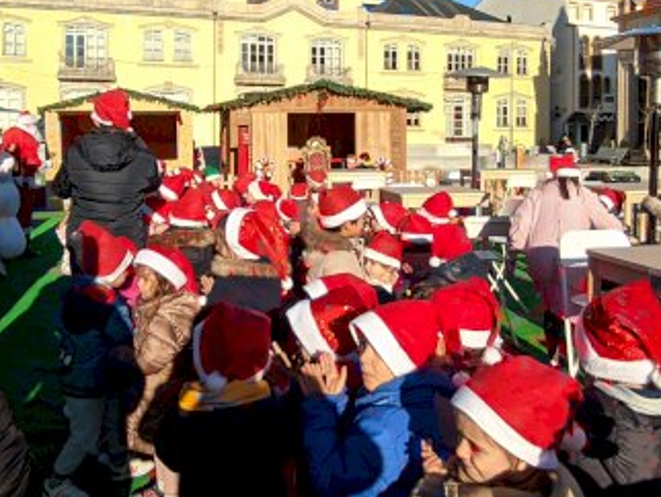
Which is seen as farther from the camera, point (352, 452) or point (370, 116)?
point (370, 116)

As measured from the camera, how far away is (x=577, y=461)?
8.82ft

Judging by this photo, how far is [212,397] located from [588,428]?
1.37 meters

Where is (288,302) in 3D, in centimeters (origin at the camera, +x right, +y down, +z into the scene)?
(-29, 35, 543)

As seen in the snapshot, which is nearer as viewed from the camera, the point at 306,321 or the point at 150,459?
the point at 306,321

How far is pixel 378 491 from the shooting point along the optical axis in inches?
96.9

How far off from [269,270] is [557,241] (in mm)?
2295

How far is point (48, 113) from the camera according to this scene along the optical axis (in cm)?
2450

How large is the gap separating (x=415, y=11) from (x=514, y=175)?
26559mm

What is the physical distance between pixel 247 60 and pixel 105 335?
3476 centimetres

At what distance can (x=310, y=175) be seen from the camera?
26.7ft

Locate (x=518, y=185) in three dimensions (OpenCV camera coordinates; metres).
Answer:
(4.11, -1.42, 17.27)

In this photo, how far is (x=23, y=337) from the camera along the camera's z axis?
23.9ft

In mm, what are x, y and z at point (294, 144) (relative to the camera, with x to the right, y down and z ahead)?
(-1236, -3549, 26162)

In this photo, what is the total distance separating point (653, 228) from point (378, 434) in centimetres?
768

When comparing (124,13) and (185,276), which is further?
(124,13)

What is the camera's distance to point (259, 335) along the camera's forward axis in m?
2.65

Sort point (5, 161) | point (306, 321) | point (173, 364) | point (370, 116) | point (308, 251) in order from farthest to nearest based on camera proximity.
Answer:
point (370, 116)
point (5, 161)
point (308, 251)
point (173, 364)
point (306, 321)

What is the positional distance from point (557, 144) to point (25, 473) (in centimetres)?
4583

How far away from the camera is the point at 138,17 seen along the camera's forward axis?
116ft

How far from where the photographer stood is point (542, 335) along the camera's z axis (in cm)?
728

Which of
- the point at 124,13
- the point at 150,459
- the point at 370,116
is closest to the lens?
the point at 150,459

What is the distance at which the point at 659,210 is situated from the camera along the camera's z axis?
6.23 m
